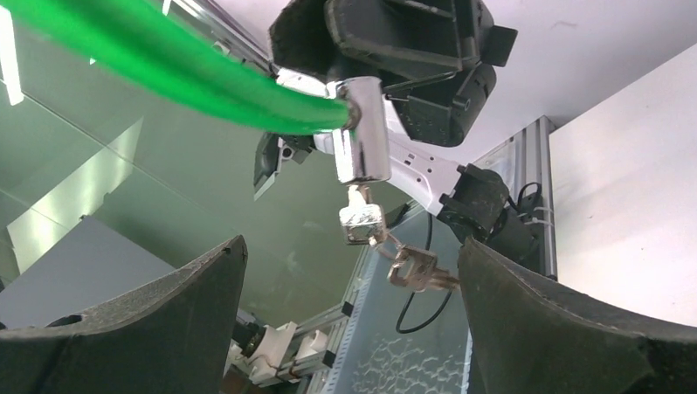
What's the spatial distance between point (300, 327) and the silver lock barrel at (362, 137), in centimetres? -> About 97.9 centimetres apart.
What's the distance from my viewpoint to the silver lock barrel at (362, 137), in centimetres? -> Somewhere near 14.1 centimetres.
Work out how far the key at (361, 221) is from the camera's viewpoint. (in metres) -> Estimated at 0.148 metres.
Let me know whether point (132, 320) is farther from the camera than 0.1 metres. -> No.
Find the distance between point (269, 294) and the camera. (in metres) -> The depth is 1.952 metres.
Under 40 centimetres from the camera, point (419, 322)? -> No.
